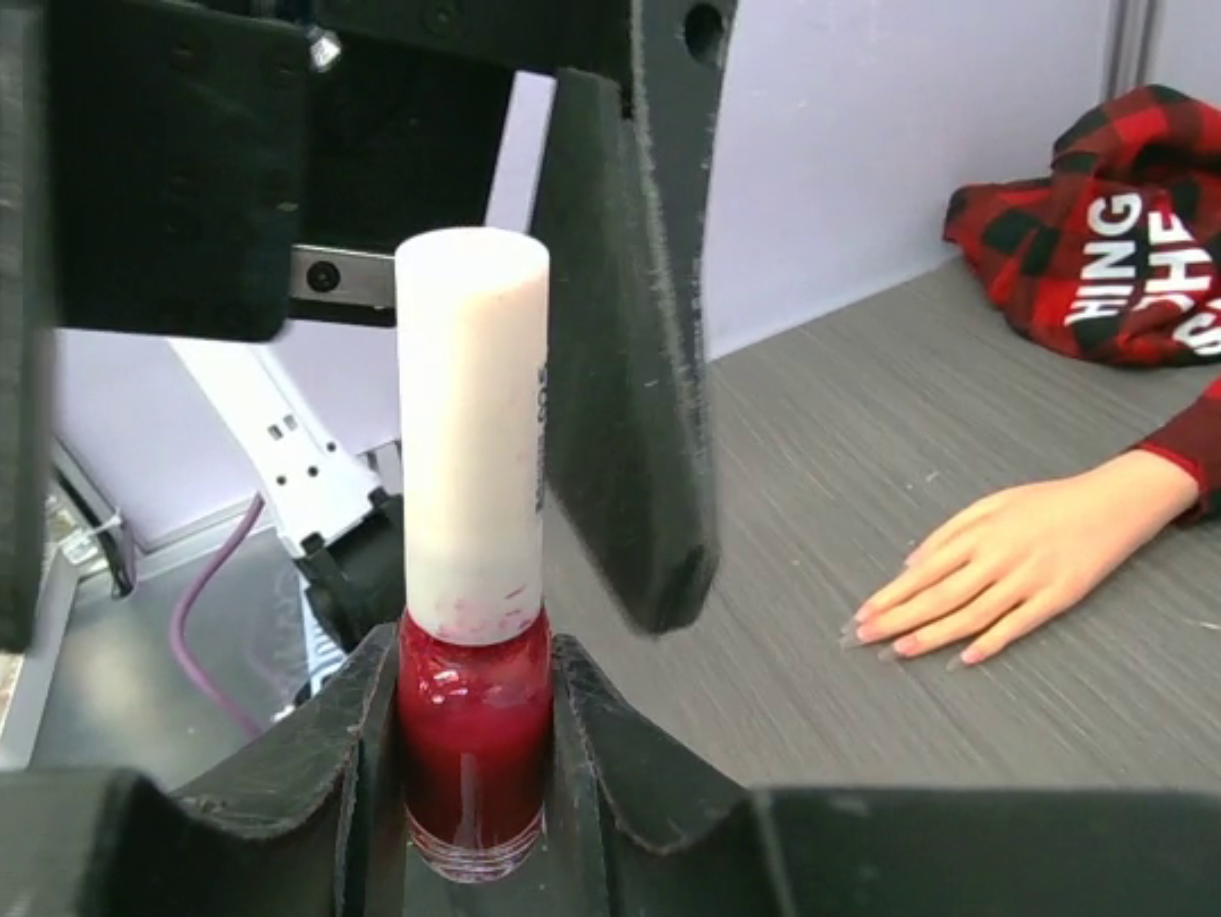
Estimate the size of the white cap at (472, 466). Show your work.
Real span ≈ 4.6 cm
Edges: (472, 228), (472, 645)
Span in pixels = 645 - 228 = 417 px
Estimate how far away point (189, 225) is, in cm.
14.1
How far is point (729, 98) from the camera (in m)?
0.73
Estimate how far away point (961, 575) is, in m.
0.51
